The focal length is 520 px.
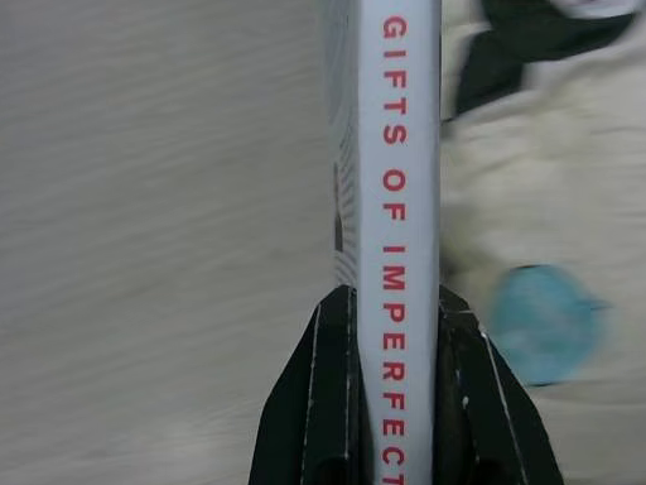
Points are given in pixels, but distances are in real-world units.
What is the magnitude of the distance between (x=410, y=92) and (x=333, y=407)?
45 millimetres

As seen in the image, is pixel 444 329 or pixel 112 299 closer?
pixel 444 329

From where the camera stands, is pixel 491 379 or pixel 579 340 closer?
pixel 491 379

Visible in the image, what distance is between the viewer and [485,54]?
1.191 feet

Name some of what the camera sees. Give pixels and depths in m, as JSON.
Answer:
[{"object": "white book", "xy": [399, 196], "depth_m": 0.074}]

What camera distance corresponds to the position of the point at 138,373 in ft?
2.64

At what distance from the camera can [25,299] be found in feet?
2.76

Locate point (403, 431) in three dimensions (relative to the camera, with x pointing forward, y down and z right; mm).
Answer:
(75, 27, 12)

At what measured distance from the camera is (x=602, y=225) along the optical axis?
308 millimetres

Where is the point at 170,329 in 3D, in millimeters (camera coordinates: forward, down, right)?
(813, 133, -234)

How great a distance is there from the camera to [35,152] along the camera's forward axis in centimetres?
90.8

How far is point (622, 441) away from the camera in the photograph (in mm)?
288

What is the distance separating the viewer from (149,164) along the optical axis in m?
0.88

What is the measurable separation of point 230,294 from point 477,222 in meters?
0.53

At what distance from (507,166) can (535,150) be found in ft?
0.07

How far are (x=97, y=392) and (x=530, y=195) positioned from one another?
71.9 centimetres

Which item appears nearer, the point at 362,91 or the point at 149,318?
the point at 362,91

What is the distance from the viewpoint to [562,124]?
1.096ft
